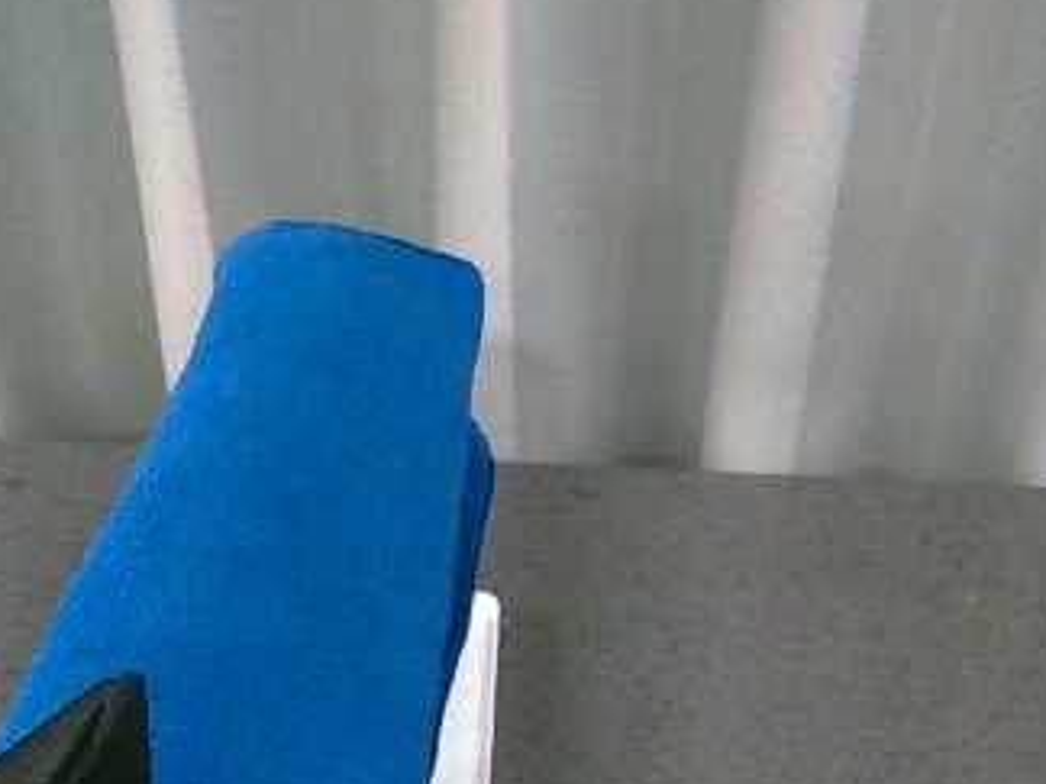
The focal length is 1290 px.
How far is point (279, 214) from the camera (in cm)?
62.2
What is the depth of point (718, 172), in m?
0.62
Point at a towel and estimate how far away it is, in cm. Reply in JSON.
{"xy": [279, 569], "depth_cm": 33.3}
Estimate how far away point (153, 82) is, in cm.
56.3
